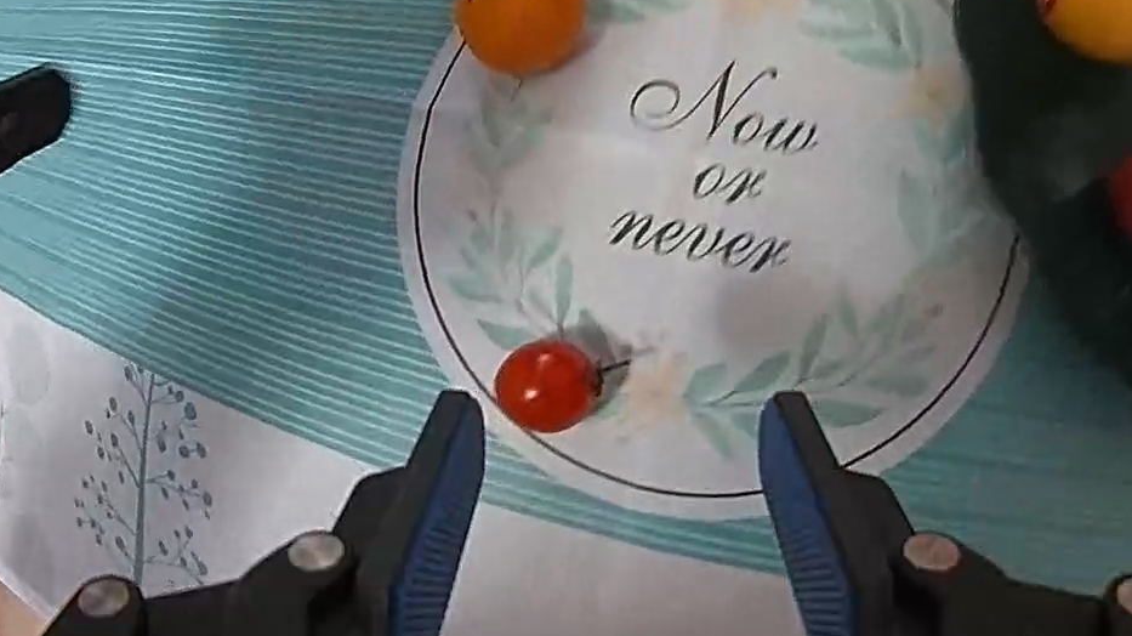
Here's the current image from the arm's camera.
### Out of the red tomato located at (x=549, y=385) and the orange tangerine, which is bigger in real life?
orange tangerine

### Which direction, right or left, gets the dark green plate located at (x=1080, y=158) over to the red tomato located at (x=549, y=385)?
left

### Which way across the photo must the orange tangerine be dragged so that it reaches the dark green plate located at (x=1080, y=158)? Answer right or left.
right

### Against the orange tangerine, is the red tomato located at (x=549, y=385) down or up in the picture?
down

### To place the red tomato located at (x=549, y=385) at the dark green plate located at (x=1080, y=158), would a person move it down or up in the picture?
up

